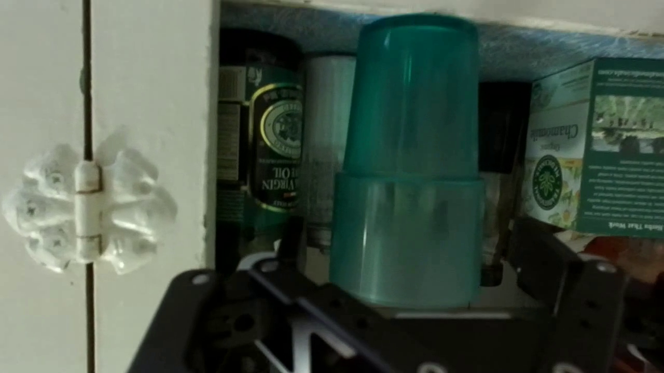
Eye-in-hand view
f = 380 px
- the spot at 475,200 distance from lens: 20 centimetres.
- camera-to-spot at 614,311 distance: 9 centimetres.
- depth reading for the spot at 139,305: 16 centimetres.
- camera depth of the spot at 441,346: 8 centimetres.
